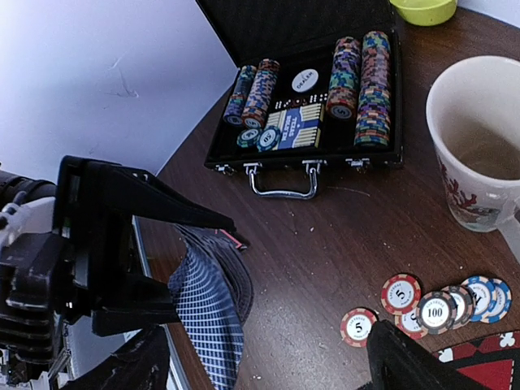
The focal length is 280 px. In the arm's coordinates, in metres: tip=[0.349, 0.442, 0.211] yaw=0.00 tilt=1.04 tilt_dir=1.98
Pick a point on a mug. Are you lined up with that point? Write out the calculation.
Mug: at (474, 99)
Spot straight below the gripper: (379, 326)
Offset right in the image ≈ 0.129 m
Offset up in the image ≈ 0.133 m
Image right, in the arm's axes = (cos(yaw), sin(yaw)) = (cos(0.00), sin(0.00)) = (1.000, 0.000)
Image up, in the arm's axes = (-sin(yaw), cos(yaw)) = (0.000, 1.000)
Move = offset right × image right + offset up × image up = 0.129 × (1.000, 0.000) + 0.133 × (0.000, 1.000) = (0.129, 0.133) m
New position = tip + move = (0.349, 0.442) + (0.129, 0.133) = (0.478, 0.575) m
Distance to move = √(0.129² + 0.133²) = 0.185 m
Lined up (within 0.02 m)? 0.185 ≥ 0.02, so no
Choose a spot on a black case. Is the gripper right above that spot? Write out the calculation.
Black case: at (295, 32)
Spot straight below the gripper: (379, 326)
Offset right in the image ≈ -0.018 m
Offset up in the image ≈ 0.418 m
Image right, in the arm's axes = (cos(yaw), sin(yaw)) = (cos(0.00), sin(0.00)) = (1.000, 0.000)
Image up, in the arm's axes = (-sin(yaw), cos(yaw)) = (0.000, 1.000)
Move = offset right × image right + offset up × image up = -0.018 × (1.000, 0.000) + 0.418 × (0.000, 1.000) = (-0.018, 0.418) m
New position = tip + move = (0.349, 0.442) + (-0.018, 0.418) = (0.331, 0.860) m
Distance to move = √((-0.018)² + 0.418²) = 0.418 m
Lined up (within 0.02 m)? 0.418 ≥ 0.02, so no
